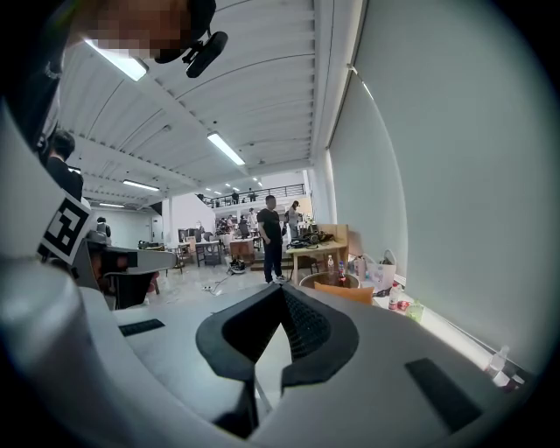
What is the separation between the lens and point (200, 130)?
68.16 inches

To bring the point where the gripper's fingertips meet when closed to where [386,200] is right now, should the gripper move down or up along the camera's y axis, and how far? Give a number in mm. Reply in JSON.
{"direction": "up", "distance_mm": 219}

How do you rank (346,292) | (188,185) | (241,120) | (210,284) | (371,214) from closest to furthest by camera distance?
(346,292) → (371,214) → (241,120) → (210,284) → (188,185)

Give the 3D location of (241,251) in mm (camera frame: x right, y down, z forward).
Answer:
(-1089, 866, 3485)

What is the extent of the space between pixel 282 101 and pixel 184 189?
13.818ft

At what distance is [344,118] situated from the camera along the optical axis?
1.371 m

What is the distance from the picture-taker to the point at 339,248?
1.654 m

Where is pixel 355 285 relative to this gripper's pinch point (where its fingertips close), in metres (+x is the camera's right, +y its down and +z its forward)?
(0.729, 0.593, 1.021)

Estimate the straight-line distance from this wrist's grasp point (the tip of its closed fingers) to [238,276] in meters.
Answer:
3.090

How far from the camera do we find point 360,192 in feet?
4.660

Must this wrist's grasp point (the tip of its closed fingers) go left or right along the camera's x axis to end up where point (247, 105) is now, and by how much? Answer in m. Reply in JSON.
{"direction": "left", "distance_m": 0.486}

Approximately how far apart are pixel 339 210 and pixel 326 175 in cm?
71.7

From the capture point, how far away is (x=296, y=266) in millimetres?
1705

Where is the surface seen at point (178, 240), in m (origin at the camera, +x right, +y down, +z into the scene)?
(-3.851, 0.757, 4.175)

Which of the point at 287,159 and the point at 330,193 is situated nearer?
the point at 330,193

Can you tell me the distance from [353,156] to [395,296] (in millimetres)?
1500

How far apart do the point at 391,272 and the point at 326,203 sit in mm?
1729

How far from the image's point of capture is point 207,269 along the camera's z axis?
3390mm

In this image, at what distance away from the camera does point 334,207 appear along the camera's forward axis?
92.58 inches

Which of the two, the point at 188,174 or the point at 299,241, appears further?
the point at 188,174

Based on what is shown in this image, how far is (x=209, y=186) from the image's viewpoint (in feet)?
12.871

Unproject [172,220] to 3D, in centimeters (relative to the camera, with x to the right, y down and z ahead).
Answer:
(-401.1, 0.9, 409.0)

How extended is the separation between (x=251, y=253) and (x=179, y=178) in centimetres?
301.1

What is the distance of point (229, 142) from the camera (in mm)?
2296

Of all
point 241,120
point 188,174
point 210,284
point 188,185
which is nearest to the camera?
point 241,120

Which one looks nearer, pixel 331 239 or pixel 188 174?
pixel 331 239

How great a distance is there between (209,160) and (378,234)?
11.587 feet
